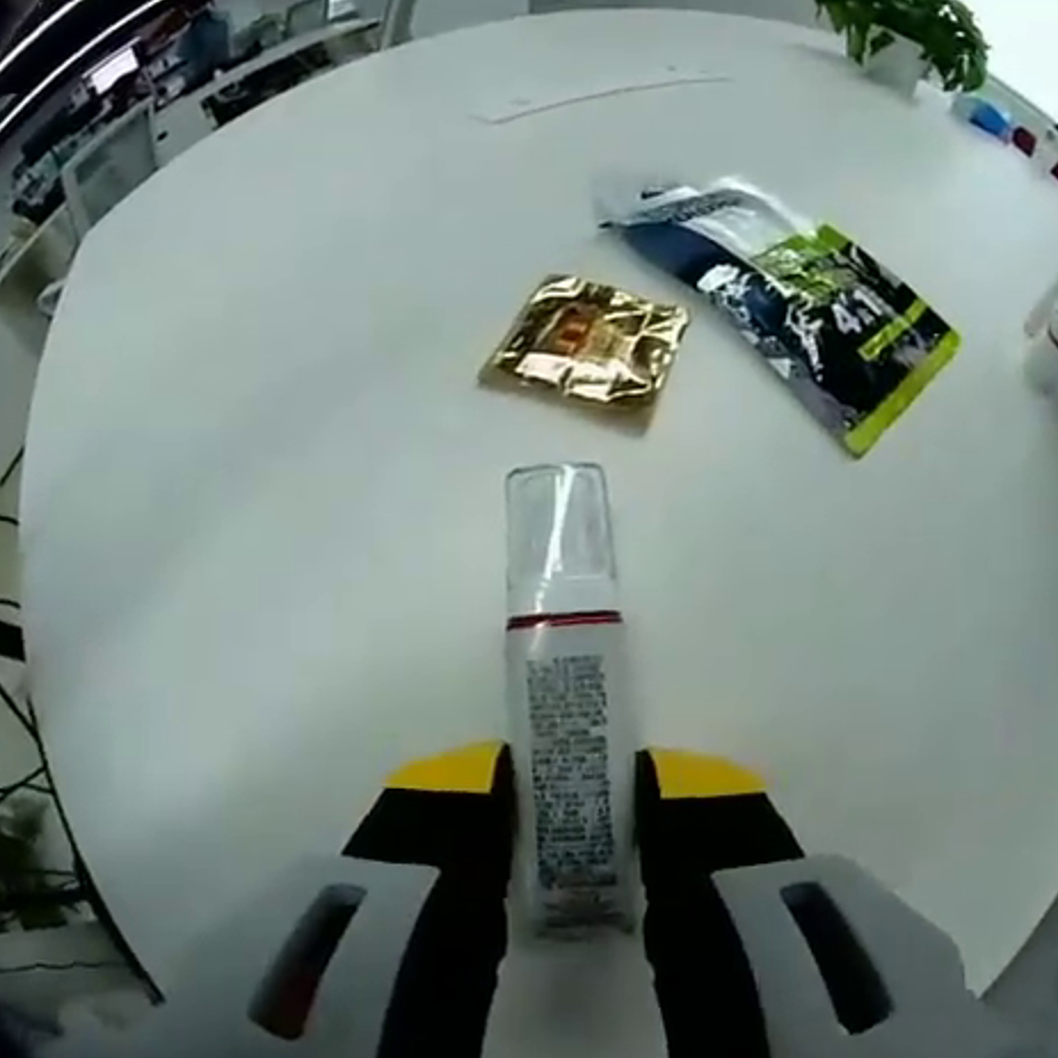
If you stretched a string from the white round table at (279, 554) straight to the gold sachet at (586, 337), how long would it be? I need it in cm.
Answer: Roughly 13.8 centimetres
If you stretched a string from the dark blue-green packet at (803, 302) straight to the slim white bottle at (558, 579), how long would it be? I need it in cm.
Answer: Roughly 16.6 centimetres
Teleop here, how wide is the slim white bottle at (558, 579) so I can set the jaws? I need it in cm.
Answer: Roughly 2.9 centimetres
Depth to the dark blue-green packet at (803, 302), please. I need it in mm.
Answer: Roughly 176 millimetres
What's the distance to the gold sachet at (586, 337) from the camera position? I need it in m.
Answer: Roughly 0.174 metres
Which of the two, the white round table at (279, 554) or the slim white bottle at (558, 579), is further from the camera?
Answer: The white round table
